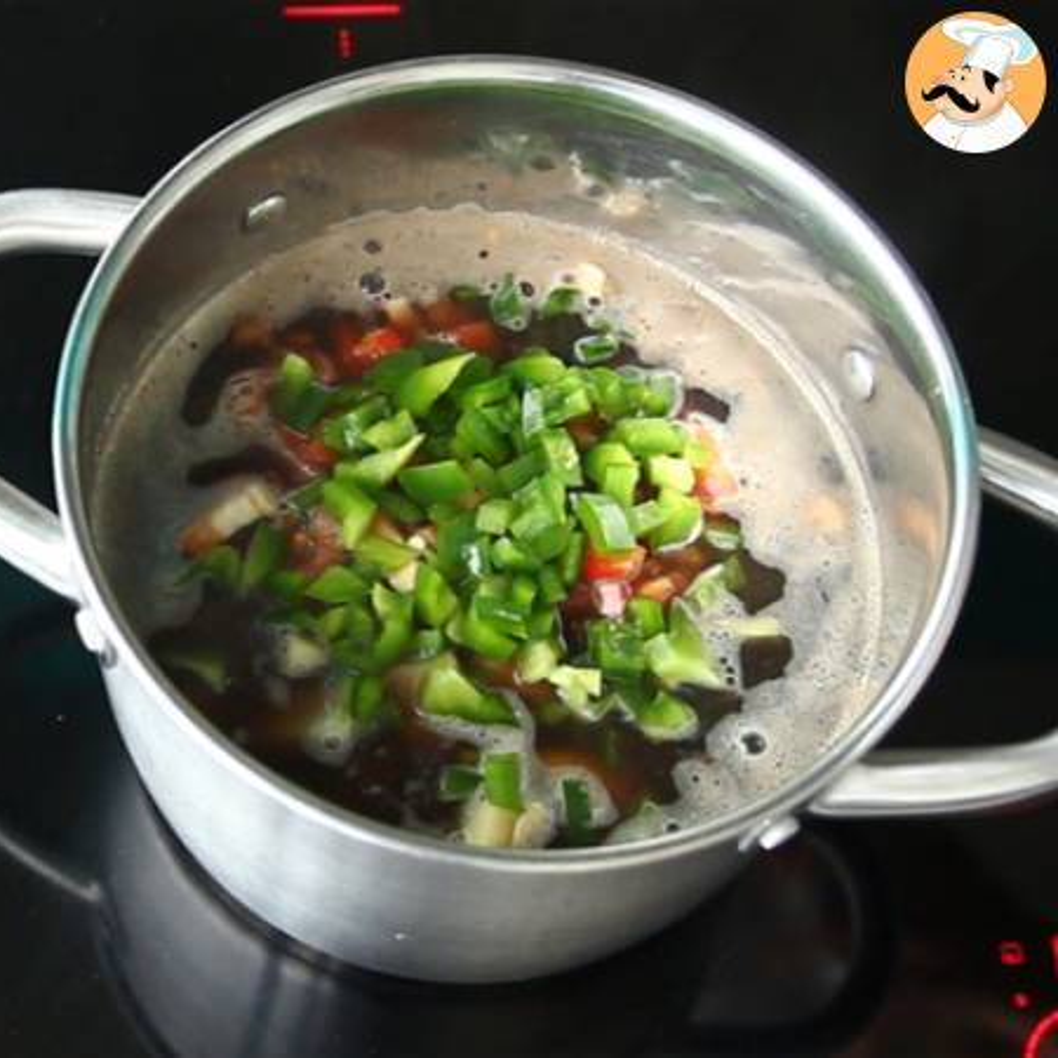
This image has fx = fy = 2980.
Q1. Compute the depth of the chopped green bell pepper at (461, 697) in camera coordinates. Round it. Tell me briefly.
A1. I'd estimate 0.69 m.

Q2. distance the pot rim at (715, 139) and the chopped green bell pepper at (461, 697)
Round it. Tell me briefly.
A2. About 0.15 m.

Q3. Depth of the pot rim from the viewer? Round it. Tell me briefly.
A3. That's 0.70 m.

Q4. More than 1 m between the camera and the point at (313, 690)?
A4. nope

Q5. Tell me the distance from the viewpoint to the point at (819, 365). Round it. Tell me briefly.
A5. About 0.76 m from the camera.

